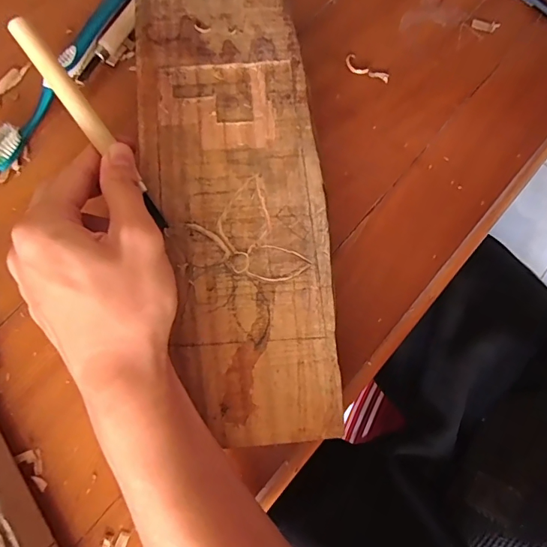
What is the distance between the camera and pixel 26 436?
275 mm

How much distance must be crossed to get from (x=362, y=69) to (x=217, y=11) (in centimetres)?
11.5

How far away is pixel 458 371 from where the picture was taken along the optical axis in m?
0.378

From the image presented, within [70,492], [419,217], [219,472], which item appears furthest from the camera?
[419,217]

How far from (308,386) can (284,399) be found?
1.6 centimetres

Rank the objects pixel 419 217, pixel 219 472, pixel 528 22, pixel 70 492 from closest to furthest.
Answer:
pixel 219 472, pixel 70 492, pixel 419 217, pixel 528 22

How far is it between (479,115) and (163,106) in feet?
0.777

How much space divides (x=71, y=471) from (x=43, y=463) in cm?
1.8

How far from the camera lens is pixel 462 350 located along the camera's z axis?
1.240 ft

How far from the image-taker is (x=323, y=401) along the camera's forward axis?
24.9cm

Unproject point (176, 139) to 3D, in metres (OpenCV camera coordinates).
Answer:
(-0.061, -0.085, 0.278)

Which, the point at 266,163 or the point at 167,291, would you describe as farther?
the point at 266,163

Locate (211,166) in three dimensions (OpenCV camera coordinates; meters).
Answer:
(-0.039, -0.067, 0.274)

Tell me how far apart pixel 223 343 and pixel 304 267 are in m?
0.066

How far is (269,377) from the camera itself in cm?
25.0

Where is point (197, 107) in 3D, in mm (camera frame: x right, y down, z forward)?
(-49, -107, 283)

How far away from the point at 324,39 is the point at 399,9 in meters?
0.067

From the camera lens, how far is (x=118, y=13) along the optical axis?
325mm

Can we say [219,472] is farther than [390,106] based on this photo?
No

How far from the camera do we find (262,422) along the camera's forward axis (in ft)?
0.803

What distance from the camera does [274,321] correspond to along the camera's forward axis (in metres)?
0.257

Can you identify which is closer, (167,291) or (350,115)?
(167,291)

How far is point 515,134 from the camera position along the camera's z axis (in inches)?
13.09
